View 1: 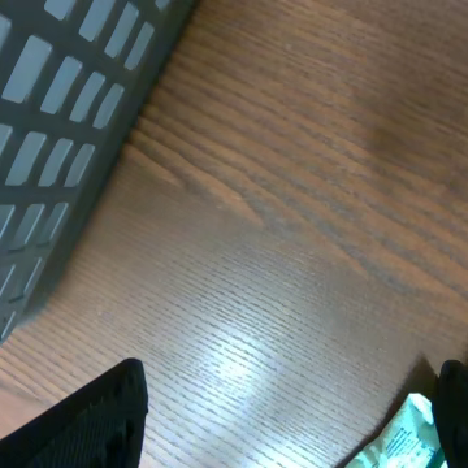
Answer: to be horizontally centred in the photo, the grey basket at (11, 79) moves right.
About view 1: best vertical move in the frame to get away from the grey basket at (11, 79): down
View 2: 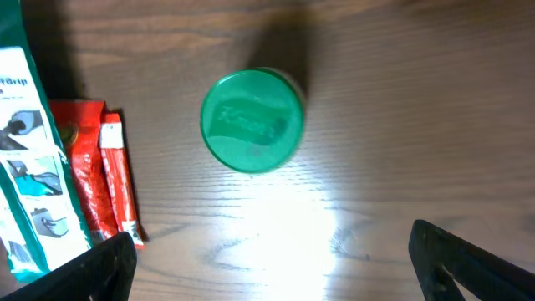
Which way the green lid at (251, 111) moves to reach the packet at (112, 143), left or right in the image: left.
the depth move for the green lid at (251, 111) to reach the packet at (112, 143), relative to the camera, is farther
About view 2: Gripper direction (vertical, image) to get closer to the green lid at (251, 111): up.
